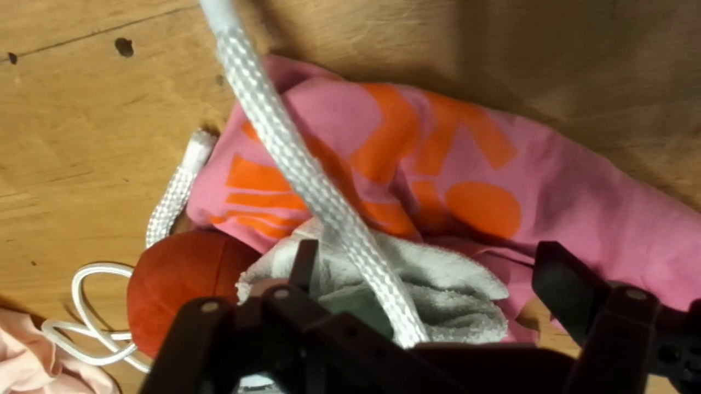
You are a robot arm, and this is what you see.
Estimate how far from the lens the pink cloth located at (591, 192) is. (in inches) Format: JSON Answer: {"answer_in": 6.7}
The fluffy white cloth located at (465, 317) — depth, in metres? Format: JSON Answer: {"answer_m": 0.183}
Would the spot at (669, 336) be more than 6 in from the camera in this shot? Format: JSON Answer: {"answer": false}
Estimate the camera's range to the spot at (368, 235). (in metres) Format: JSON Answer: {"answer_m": 0.160}
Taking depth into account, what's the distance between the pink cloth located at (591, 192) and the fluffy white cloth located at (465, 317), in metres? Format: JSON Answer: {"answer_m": 0.077}
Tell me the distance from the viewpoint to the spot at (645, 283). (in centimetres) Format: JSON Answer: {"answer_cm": 19.2}
